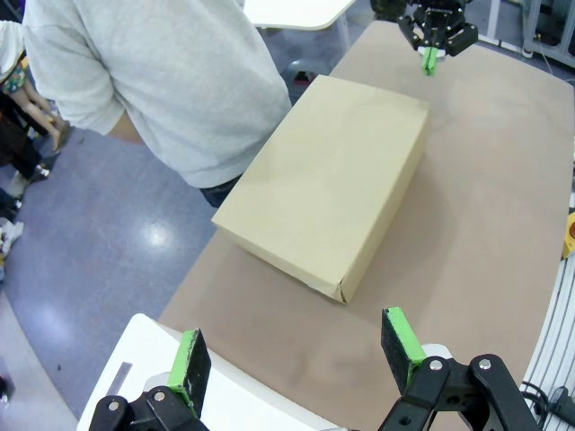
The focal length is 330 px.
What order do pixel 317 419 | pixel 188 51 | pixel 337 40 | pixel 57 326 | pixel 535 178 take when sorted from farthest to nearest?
1. pixel 337 40
2. pixel 57 326
3. pixel 535 178
4. pixel 188 51
5. pixel 317 419

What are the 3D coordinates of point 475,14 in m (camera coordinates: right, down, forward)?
(1.559, -1.715, 2.005)

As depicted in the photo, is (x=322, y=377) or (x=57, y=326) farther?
(x=57, y=326)

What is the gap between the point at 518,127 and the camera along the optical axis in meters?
0.549

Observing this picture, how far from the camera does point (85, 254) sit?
1991 millimetres

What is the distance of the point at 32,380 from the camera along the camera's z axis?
1.665 meters

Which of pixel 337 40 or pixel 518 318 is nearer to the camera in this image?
pixel 518 318

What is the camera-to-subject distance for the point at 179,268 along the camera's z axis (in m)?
1.760

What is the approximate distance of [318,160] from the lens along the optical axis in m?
0.479

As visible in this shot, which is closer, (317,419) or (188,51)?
(317,419)

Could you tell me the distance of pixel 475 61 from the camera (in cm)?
65.2

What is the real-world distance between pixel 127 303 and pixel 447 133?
1.848 meters

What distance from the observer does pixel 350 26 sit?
2221 mm

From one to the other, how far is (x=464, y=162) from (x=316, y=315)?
1.277 ft

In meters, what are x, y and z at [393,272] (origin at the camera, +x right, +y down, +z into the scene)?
(0.169, 0.083, 0.501)

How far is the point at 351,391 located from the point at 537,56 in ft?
8.567

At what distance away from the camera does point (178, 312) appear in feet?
1.838

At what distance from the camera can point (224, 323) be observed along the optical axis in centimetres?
53.2

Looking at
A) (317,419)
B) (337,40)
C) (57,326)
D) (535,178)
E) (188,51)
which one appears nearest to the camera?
(317,419)

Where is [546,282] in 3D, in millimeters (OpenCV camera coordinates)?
(433, 103, 419)

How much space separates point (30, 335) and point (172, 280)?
145.6 cm

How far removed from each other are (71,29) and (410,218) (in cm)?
61.4

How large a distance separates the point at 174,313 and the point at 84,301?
175.0cm
